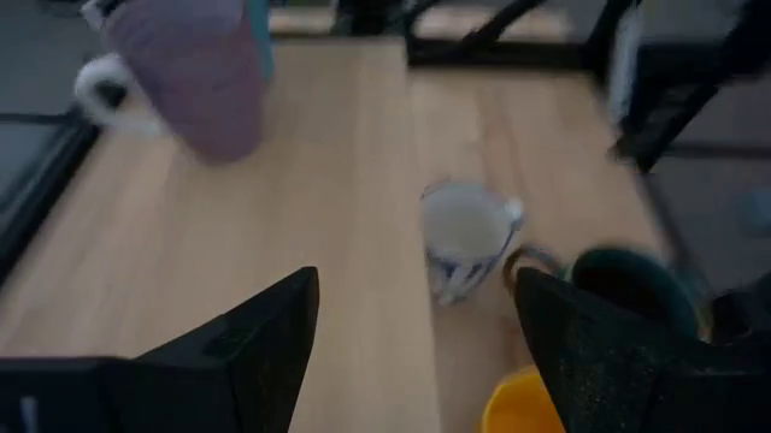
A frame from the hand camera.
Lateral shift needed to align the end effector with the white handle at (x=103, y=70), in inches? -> left 7.3 in
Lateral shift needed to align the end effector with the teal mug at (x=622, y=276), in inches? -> right 7.6 in
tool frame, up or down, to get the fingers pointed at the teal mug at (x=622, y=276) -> down
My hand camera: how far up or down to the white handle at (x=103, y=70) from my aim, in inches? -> up 2.4 in
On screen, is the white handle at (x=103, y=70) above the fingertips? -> yes
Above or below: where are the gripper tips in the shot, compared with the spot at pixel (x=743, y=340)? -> above
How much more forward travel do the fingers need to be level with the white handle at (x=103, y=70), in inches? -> approx. 6.2 in
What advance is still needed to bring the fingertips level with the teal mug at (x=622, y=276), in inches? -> approx. 8.0 in
